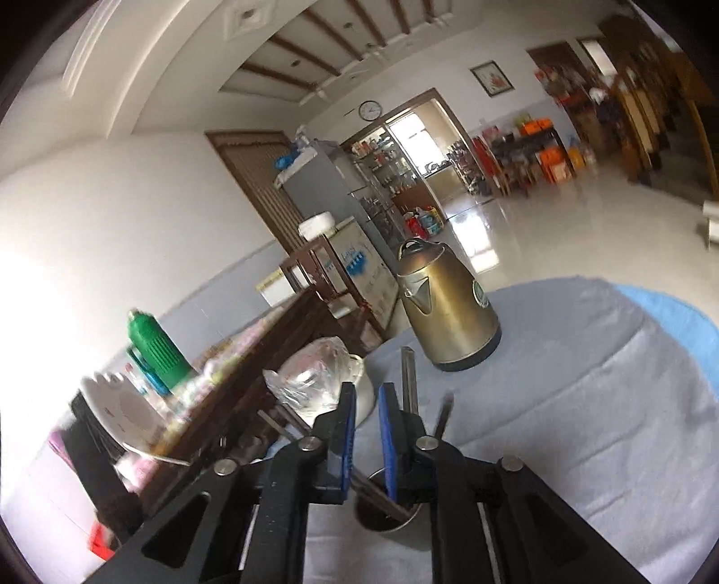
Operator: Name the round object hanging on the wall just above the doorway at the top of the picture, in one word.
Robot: Clock
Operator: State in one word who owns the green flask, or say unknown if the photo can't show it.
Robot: Unknown
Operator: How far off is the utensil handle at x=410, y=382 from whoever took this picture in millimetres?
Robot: The utensil handle at x=410, y=382 sits about 224 millimetres away.
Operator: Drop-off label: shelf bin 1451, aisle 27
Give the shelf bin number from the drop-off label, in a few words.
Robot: Shelf bin 1451
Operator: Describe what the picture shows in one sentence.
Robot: A black gripper reaches over a cloth-covered table holding a metallic kettle and a container of utensils, in a tilted view of a room with a fridge and a doorway behind.
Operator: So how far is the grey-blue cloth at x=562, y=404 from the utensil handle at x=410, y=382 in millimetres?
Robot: Estimated: 239 millimetres.
